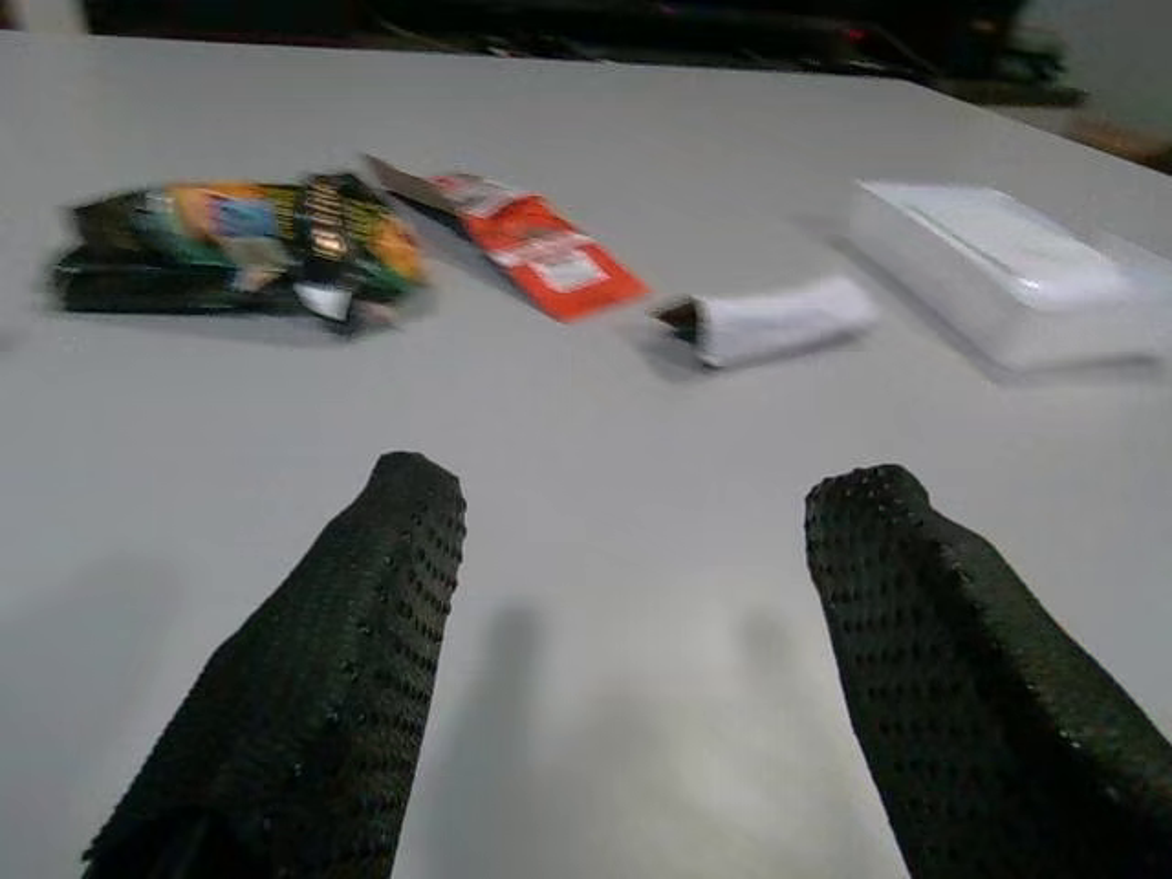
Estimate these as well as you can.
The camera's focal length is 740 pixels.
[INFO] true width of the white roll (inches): 1.0
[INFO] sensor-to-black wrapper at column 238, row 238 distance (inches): 9.7
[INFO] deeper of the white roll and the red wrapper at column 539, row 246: red wrapper
